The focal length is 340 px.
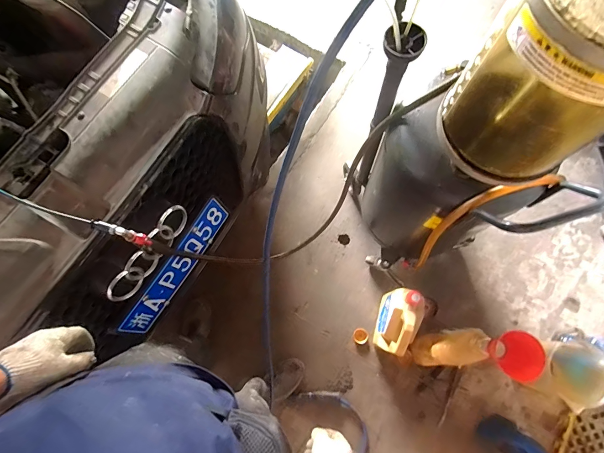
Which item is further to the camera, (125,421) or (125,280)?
(125,280)

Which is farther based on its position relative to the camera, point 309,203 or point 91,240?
point 309,203

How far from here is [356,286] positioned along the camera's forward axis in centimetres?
132.4

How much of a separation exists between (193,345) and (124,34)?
90.0cm

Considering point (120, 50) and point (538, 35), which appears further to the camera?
point (120, 50)

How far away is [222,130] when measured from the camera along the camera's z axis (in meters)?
0.93

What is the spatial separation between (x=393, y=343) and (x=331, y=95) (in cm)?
115.1

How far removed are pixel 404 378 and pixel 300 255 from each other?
0.59 m

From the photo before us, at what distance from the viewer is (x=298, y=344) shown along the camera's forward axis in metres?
1.30

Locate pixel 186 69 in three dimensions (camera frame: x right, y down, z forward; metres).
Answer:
(-0.282, -0.386, 0.838)

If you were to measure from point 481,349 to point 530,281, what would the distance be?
1.578ft

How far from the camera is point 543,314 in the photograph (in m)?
1.28

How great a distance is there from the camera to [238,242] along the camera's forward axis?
1.42 m

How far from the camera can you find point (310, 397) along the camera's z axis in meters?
1.22

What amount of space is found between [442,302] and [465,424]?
415 mm

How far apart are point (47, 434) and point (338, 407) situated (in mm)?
1113

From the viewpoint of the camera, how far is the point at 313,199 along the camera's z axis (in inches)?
58.04

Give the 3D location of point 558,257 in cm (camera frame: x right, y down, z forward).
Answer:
(103.2, 12.6, 137.3)

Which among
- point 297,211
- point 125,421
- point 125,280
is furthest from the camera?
point 297,211

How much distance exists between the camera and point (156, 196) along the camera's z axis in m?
0.84

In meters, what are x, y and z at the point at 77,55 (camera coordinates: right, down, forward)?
(-0.651, -0.494, 0.989)

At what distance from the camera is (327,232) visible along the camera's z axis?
1403mm

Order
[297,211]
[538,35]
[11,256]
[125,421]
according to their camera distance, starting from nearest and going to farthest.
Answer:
[125,421], [538,35], [11,256], [297,211]
